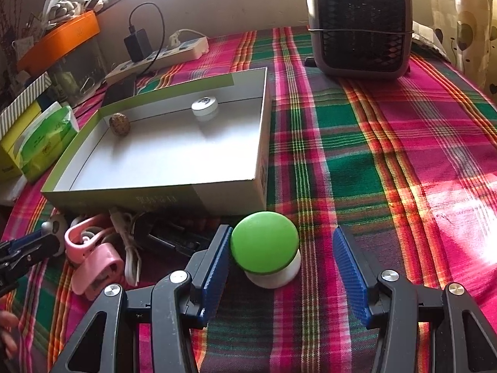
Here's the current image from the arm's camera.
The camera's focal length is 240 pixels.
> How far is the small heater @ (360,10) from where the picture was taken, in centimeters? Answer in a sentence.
The distance between the lens and the small heater @ (360,10) is 19.0 cm.
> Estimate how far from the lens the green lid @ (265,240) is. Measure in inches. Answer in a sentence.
The z-distance from the camera to the green lid @ (265,240) is 4.2 in.
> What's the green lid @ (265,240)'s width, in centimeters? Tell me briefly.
The breadth of the green lid @ (265,240) is about 3.2 cm.
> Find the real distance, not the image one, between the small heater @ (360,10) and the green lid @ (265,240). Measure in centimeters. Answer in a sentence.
The actual distance between the small heater @ (360,10) and the green lid @ (265,240) is close to 23.2 cm.
